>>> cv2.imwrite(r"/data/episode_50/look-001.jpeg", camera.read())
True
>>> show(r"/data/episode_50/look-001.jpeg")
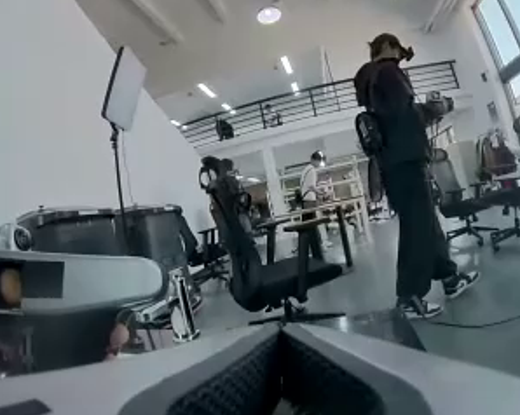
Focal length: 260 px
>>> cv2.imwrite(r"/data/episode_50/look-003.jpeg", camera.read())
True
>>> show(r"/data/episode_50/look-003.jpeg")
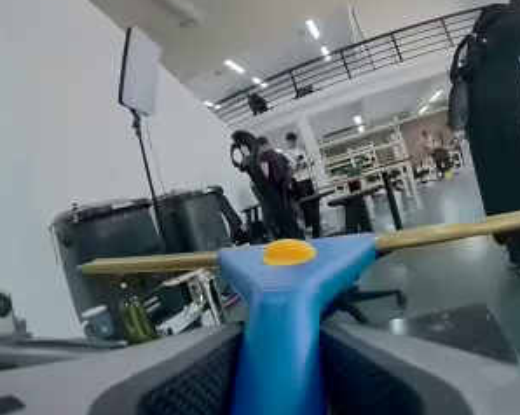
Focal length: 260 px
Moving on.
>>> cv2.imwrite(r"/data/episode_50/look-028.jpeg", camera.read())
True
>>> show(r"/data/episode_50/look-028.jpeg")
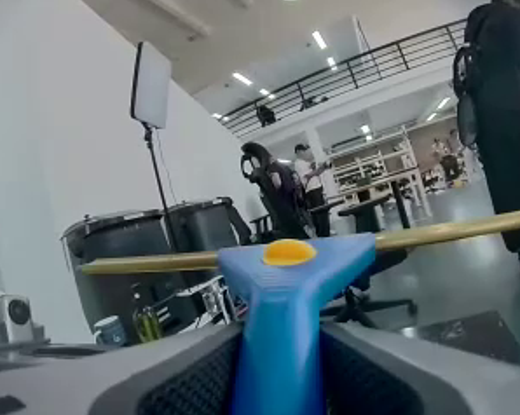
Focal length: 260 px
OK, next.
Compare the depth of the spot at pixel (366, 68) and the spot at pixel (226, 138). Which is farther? Farther: the spot at pixel (366, 68)
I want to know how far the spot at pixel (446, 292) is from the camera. It's about 1.38 m away.
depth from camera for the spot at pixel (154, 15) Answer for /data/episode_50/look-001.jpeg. I'd say 5.15 m.
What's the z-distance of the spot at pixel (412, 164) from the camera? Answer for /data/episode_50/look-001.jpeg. Roughly 1.33 m.
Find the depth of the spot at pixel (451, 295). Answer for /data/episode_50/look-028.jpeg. 1.31 m.
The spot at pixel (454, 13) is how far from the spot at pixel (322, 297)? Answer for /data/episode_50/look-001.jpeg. Around 6.83 m.
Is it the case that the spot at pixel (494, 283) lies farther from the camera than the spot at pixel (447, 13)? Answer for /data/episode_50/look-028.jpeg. no
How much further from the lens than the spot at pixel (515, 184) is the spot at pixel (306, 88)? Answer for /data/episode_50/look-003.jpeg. Around 5.12 m deeper.
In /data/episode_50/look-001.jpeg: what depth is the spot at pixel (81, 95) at The spot at pixel (81, 95) sits about 2.24 m away.
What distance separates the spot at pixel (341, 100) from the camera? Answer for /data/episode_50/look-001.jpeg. 6.30 m, roughly.
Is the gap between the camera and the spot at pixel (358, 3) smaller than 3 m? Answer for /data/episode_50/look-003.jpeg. no
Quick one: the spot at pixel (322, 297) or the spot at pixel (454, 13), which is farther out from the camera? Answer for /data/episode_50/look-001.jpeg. Farther: the spot at pixel (454, 13)
